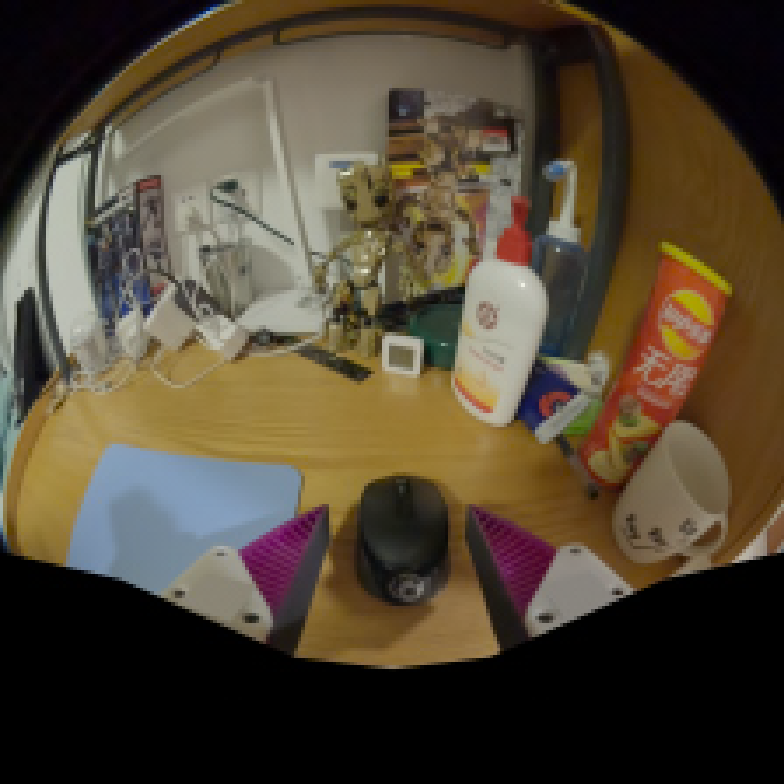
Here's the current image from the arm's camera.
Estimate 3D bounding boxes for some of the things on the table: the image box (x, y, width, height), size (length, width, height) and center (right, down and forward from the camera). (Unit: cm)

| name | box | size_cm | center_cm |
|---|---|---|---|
| black computer mouse | [357, 476, 91, 130] | [8.7, 5.4, 4.1] | [0.7, 9.4, 17.8] |

